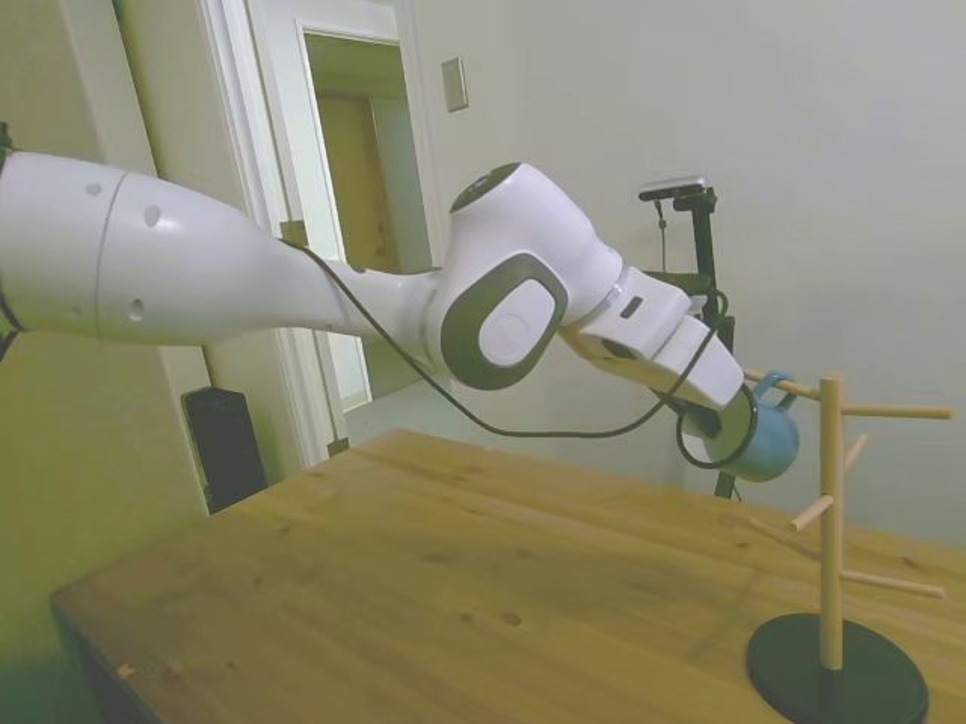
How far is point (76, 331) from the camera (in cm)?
36.6
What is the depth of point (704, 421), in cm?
58.6
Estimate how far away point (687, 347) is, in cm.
45.9
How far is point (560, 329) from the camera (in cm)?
50.5
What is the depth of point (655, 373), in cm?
51.2
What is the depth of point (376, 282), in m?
0.523
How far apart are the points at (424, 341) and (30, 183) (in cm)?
26.0
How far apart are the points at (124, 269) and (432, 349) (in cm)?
20.6
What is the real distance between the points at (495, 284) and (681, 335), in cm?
15.3
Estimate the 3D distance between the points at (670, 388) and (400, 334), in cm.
24.3
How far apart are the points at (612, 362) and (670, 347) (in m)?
0.122
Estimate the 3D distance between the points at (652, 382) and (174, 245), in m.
0.397
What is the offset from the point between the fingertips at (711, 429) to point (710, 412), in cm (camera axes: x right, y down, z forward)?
-1.0, -1.9, -2.1
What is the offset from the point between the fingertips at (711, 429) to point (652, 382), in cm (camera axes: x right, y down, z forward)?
-7.9, -5.0, -6.7
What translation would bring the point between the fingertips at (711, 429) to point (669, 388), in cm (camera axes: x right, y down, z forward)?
-7.1, -4.6, -8.7
